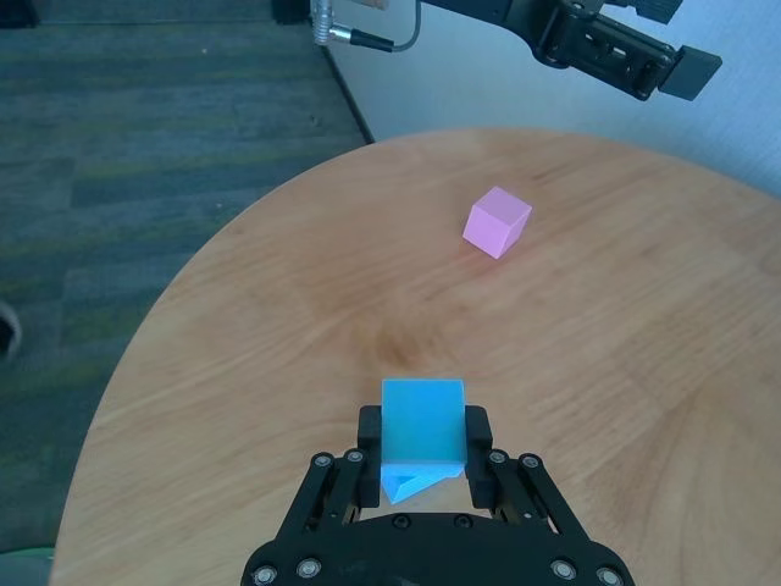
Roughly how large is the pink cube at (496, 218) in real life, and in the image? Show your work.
Physical size ≈ 4.1 cm
Opposite edges: (480, 248), (510, 195)
Apparent size = √((510 - 480)² + (248 - 195)²) = 61 px
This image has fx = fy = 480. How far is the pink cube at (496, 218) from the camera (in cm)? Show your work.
Distance from the camera = focal length · physical size / apparent size = 480 · 4.1 / 61 = 32.3 cm
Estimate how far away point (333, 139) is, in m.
1.639
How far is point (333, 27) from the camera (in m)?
0.256
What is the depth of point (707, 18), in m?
0.489
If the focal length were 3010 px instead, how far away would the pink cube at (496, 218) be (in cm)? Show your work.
Distance from the camera = focal length · physical size / apparent size = 3010 · 4.1 / 61 = 202.3 cm
